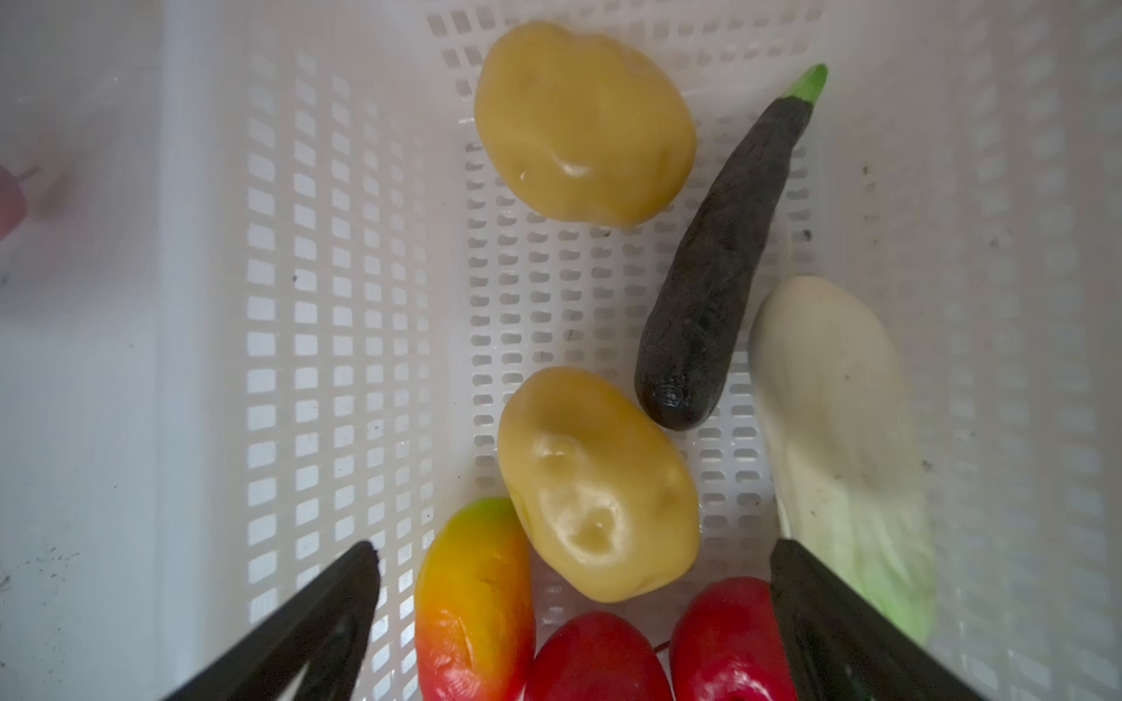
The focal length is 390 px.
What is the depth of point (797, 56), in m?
0.17
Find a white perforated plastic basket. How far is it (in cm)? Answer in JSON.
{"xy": [371, 290], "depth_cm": 14.9}
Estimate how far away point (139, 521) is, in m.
0.23
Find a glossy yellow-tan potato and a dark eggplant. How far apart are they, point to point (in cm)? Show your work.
Glossy yellow-tan potato: pixel (582, 115), depth: about 14.6 cm
Dark eggplant: pixel (687, 342), depth: about 15.4 cm
Gap across the image: about 8.9 cm
Depth gap = 15.4 - 14.6 = 0.8 cm
Straight-line distance = sqrt(gap across the image^2 + depth gap^2) = sqrt(8.9^2 + 0.8^2) = 8.9 cm
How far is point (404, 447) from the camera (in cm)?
16.4
